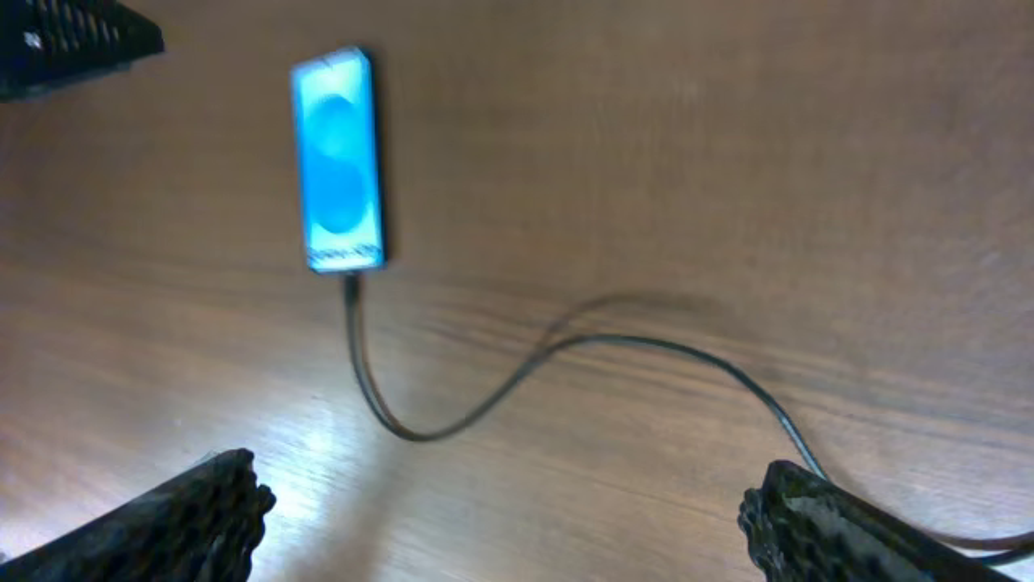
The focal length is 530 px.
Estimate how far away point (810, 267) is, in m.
0.273
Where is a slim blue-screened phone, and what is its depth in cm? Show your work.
Position in the image: (332, 80)
Edges: (330, 55), (346, 271)
Apparent size = sqrt((346 - 330)^2 + (271 - 55)^2) = 217 px
True size: about 16.3 cm
Distance from the camera = focal length * true size / apparent size = 530 * 16.3 / 217 = 39.8 cm
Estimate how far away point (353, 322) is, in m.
0.406
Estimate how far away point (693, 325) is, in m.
0.299
